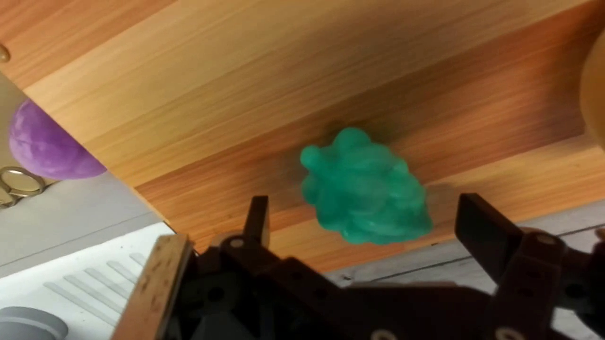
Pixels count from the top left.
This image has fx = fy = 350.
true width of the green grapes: 40 mm
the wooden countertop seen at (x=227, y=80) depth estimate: 136 mm
